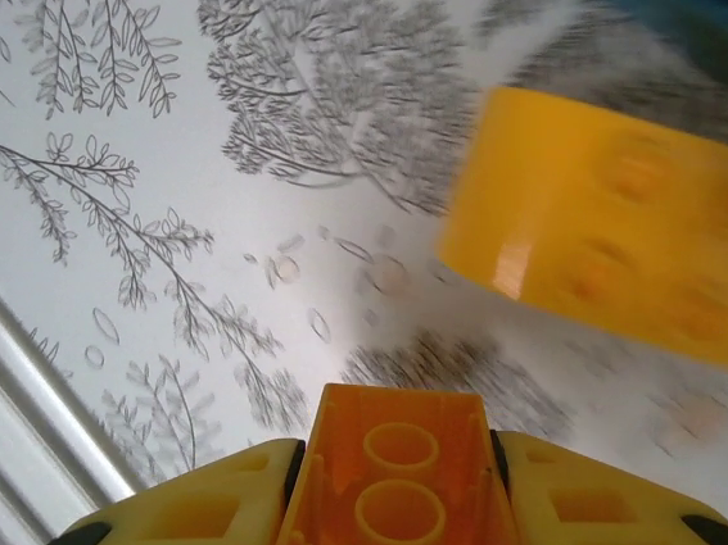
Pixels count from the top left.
> Can you tell me whether the small orange studded plastic brick at (396, 458) or the floral tabletop at (166, 158) is closer to the camera?
The small orange studded plastic brick.
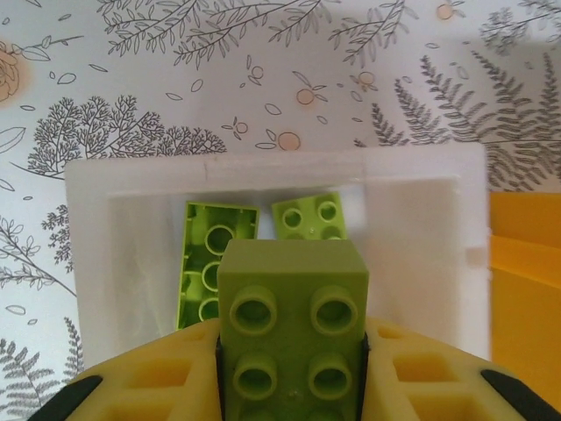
> Can you tell me whether the point at (195, 29) or the white bin at (414, 254) is closer to the camera?
The white bin at (414, 254).
